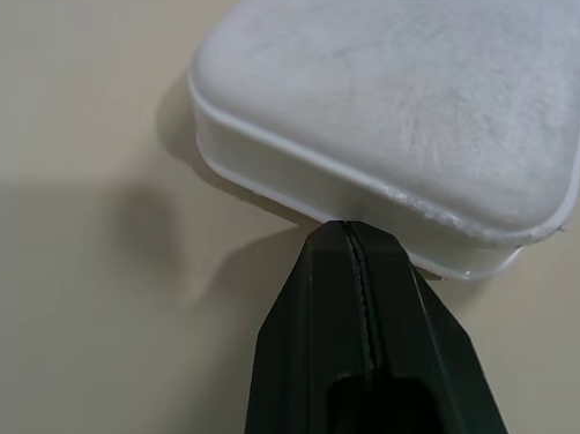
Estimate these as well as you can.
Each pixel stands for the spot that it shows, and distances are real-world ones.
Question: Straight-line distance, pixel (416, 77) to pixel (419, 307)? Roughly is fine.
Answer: approximately 2 inches

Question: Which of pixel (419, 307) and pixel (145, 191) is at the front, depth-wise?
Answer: pixel (419, 307)

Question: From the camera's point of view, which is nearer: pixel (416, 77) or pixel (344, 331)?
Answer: pixel (344, 331)

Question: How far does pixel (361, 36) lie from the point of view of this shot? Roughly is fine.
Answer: approximately 4 inches

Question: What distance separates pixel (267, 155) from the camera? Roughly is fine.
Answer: approximately 4 inches

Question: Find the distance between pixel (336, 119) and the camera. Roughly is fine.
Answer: approximately 3 inches

